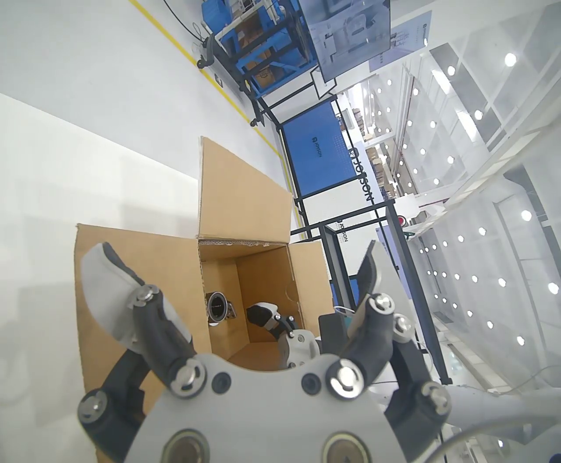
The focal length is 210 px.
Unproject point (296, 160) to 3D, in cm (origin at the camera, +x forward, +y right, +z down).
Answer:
(355.8, 47.4, -127.1)

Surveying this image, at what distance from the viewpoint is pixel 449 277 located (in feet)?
15.507

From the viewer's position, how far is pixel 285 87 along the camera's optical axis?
3.001m

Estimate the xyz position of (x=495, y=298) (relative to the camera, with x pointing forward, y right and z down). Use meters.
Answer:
(3.711, 4.364, 1.215)

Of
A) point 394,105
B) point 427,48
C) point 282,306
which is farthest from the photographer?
point 394,105

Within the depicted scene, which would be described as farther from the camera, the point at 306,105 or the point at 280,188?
the point at 306,105

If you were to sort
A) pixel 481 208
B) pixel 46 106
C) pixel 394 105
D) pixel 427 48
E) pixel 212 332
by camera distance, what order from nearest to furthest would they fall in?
pixel 212 332, pixel 46 106, pixel 427 48, pixel 481 208, pixel 394 105

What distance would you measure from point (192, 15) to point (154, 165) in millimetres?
2777

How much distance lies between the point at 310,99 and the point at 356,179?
1491 millimetres

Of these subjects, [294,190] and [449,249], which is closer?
[294,190]

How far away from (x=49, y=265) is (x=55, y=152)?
0.154 metres

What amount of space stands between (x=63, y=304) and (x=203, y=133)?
174.2 centimetres

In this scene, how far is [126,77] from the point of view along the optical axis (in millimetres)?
1135

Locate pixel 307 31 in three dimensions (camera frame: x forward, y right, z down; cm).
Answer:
(200.0, 39.6, -205.3)

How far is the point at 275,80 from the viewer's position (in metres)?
2.902

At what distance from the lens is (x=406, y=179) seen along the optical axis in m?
4.784

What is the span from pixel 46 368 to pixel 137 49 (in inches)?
71.01

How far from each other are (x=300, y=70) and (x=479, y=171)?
3241mm

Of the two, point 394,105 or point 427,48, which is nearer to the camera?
point 427,48

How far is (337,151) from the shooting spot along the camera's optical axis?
3.263 meters

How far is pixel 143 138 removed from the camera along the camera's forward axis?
3.790 feet

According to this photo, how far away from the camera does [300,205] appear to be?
344.5cm

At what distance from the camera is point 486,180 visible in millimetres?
3393
